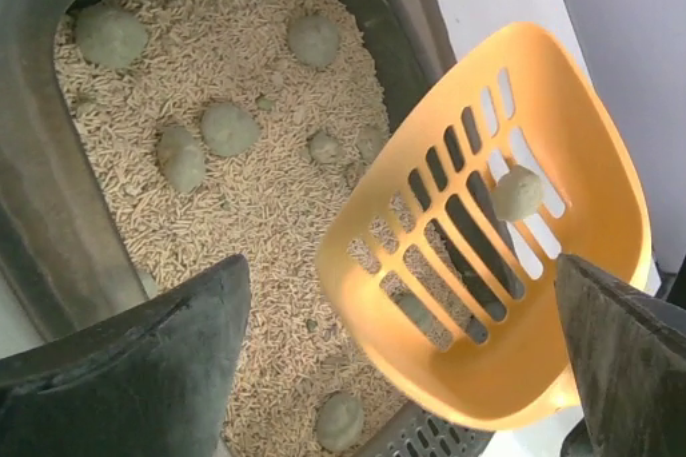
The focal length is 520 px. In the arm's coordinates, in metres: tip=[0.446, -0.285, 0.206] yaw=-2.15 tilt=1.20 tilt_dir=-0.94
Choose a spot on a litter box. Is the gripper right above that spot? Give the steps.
Litter box: at (46, 222)
Where the gripper would land: (193, 284)
Error right in the image ~ -0.076 m
Error up in the image ~ 0.019 m
Image right, in the arm's axes = (cos(yaw), sin(yaw)) = (cos(-2.15), sin(-2.15)) = (-0.547, -0.837)
Image up, in the arm's axes = (-sin(yaw), cos(yaw)) = (0.837, -0.547)
Move = error right * image right + error up * image up = -0.076 * (-0.547, -0.837) + 0.019 * (0.837, -0.547) = (0.057, 0.053) m
Goal = tip + move = (0.446, -0.285) + (0.057, 0.053) = (0.503, -0.232) m
Length of the move = sqrt(0.057**2 + 0.053**2) = 0.078 m
Lined up (within 0.02 m)? 0.078 >= 0.02, so no
